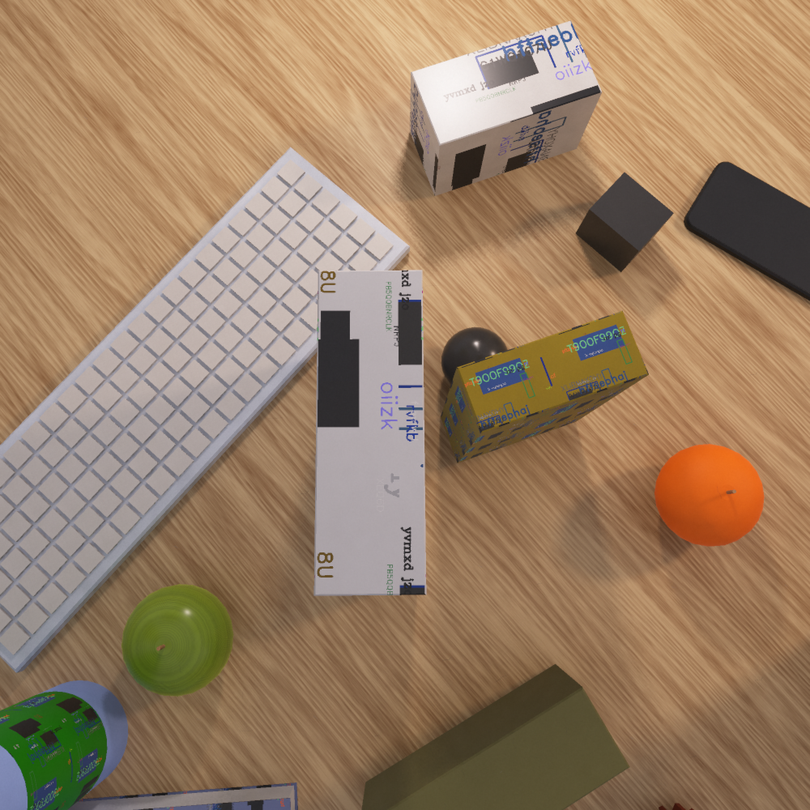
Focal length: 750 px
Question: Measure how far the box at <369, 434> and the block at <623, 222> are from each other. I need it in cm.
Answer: 29.7

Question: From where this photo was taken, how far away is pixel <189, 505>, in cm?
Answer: 57.8

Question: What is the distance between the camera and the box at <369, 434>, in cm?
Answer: 39.3

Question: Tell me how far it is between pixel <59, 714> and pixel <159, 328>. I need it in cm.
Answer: 27.9

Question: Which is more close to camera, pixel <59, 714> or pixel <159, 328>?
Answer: pixel <59, 714>

